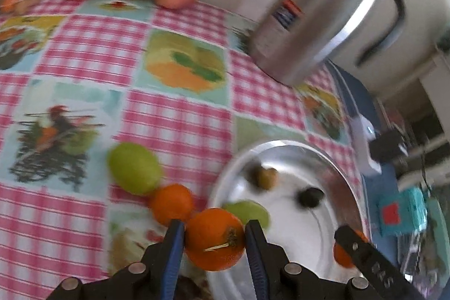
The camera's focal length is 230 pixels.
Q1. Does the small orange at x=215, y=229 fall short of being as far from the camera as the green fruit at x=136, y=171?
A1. yes

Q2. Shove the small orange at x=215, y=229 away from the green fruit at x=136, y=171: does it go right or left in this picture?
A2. right

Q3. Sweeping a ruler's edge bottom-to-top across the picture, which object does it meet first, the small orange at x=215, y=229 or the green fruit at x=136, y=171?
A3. the small orange

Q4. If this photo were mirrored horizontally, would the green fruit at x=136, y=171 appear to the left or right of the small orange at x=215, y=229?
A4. right

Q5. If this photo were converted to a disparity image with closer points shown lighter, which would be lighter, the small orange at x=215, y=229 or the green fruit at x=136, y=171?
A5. the small orange

